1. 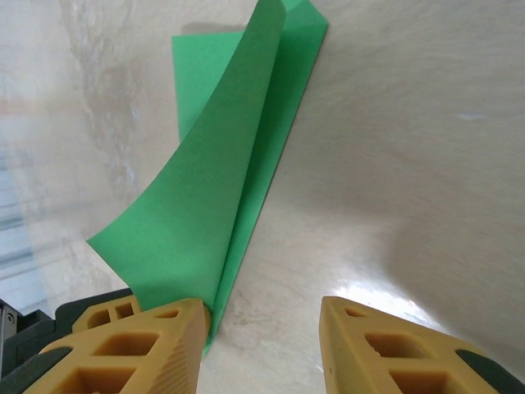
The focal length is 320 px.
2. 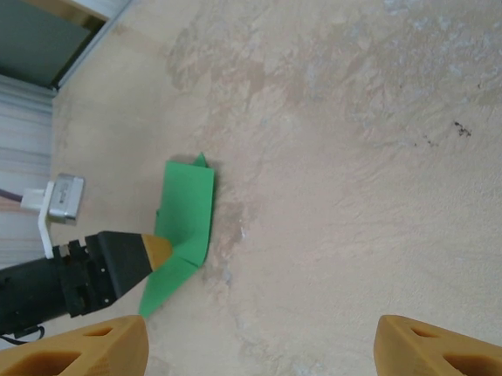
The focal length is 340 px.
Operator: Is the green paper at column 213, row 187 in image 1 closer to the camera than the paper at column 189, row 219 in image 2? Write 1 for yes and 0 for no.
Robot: 1
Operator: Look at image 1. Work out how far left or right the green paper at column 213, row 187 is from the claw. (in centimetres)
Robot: 1.7cm left
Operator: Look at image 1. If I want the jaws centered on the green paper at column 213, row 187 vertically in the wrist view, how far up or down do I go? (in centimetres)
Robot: 2.5cm up
